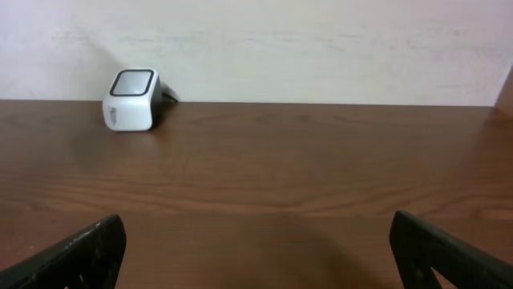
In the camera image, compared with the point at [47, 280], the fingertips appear higher.
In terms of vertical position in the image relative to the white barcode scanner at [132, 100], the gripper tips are further down.
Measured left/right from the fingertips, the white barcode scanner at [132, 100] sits 21.8 centimeters left.
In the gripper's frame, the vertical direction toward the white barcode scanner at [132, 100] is down.
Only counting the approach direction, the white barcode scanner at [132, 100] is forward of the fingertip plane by 37.5 centimeters.
